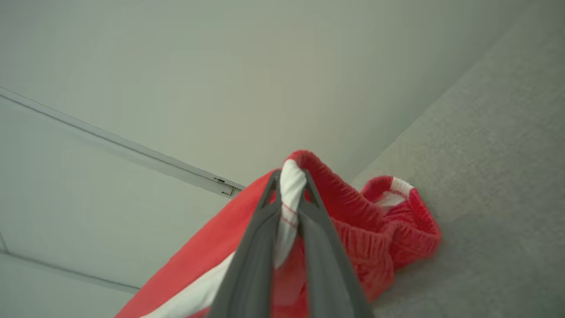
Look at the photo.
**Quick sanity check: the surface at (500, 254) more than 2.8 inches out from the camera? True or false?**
True

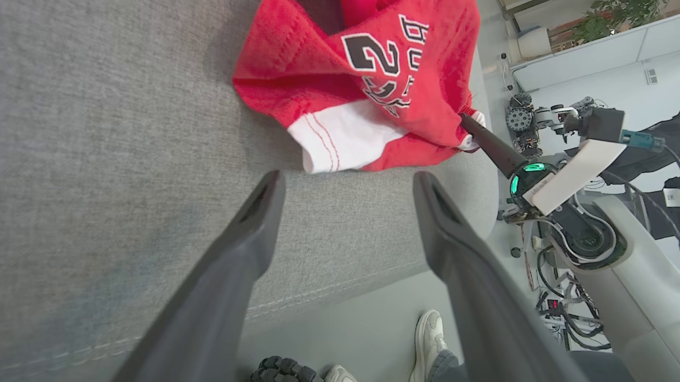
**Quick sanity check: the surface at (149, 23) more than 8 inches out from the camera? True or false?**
False

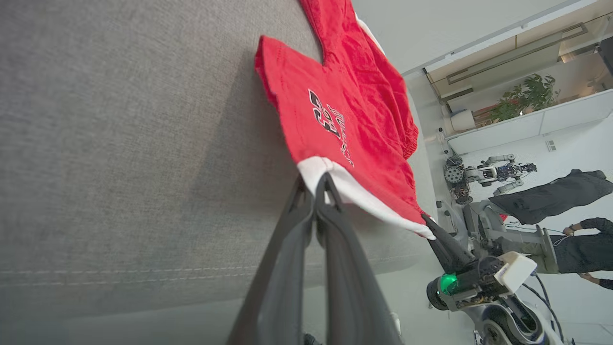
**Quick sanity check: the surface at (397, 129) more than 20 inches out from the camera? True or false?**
False

